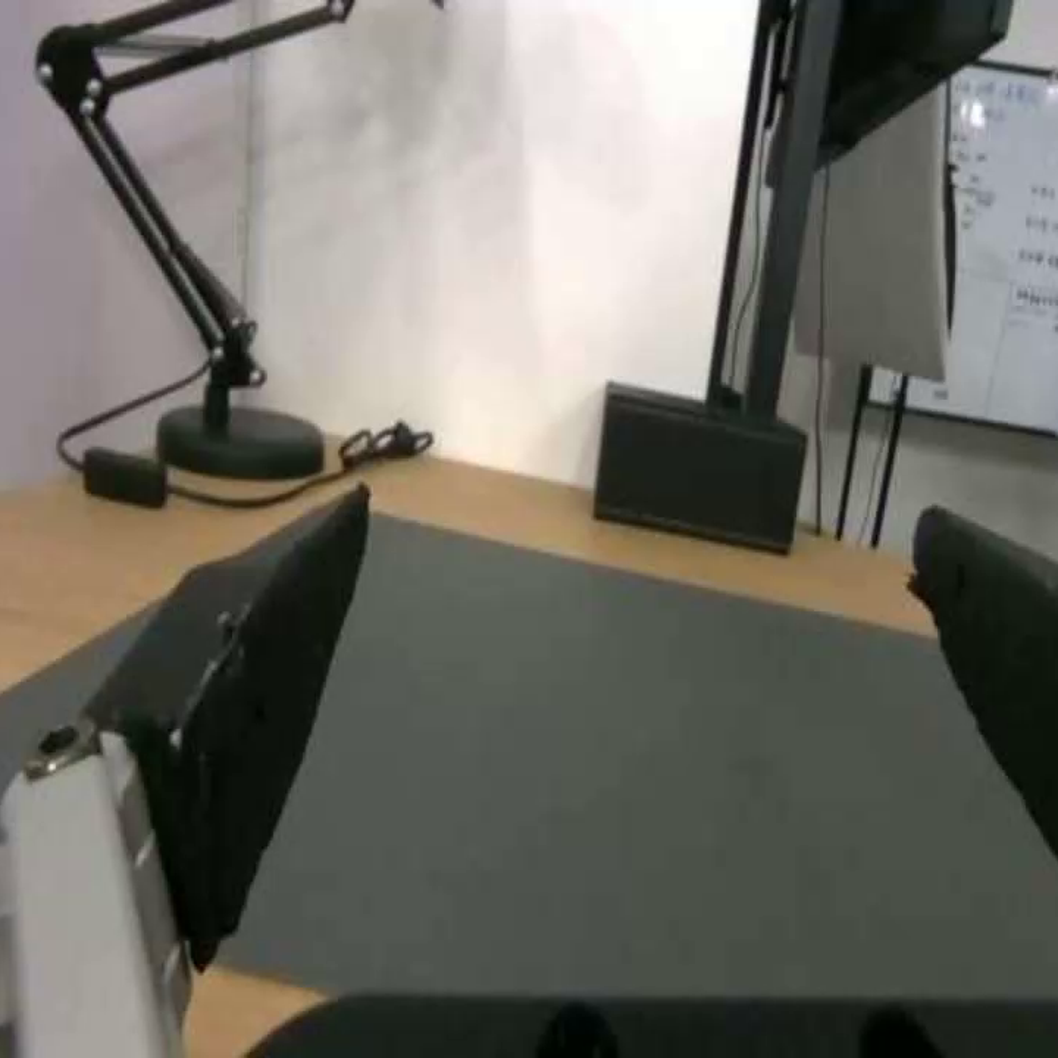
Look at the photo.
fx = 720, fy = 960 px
How much distance separates the camera from the black box?
Options: 45.8 centimeters | 69.5 centimeters
69.5 centimeters
What is the length of the black box at its widest or tallest, whichever is longer?
Options: 19.4 centimeters | 9.2 centimeters | 41.1 centimeters
19.4 centimeters
